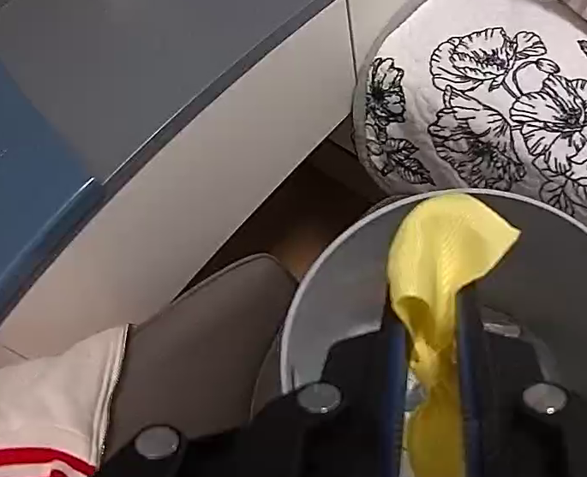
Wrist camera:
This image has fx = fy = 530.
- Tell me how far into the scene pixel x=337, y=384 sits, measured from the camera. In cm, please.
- 9.2 centimeters.
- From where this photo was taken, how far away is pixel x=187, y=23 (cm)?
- 48.0 centimeters.
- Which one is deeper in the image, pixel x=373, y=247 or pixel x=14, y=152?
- Pixel x=14, y=152.
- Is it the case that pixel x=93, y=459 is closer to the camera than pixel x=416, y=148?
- Yes.
